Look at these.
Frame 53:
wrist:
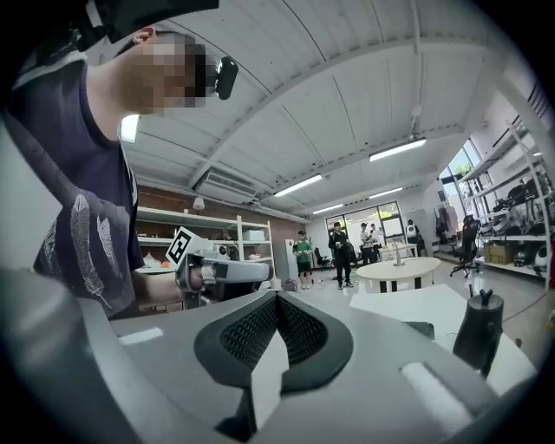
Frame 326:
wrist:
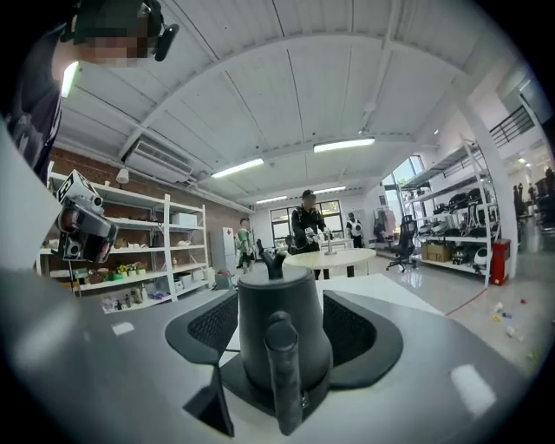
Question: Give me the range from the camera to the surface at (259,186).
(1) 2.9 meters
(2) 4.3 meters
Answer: (2) 4.3 meters

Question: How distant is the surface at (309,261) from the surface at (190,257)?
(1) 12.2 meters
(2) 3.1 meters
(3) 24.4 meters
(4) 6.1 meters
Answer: (2) 3.1 meters

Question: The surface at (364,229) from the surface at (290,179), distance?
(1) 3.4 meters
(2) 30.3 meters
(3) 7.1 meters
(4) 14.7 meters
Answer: (1) 3.4 meters

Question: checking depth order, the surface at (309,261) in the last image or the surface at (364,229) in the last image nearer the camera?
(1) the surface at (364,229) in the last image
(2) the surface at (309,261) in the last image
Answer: (2) the surface at (309,261) in the last image

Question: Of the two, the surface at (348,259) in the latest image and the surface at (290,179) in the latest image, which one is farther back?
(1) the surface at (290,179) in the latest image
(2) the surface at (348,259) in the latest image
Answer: (1) the surface at (290,179) in the latest image

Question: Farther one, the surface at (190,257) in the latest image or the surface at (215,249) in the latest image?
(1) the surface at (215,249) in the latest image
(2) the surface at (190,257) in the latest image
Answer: (1) the surface at (215,249) in the latest image

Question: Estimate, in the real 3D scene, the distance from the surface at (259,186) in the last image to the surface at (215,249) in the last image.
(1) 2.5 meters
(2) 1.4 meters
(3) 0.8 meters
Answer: (1) 2.5 meters

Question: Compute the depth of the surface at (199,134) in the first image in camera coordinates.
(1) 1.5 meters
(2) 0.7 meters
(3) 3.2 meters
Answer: (1) 1.5 meters

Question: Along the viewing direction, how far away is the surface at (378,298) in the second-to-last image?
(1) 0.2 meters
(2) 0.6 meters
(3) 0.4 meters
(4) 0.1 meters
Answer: (2) 0.6 meters

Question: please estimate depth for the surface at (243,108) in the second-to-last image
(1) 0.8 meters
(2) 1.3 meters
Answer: (2) 1.3 meters

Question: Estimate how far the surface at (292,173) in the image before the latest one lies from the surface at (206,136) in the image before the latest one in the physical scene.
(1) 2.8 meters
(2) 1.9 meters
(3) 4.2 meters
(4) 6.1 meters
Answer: (2) 1.9 meters

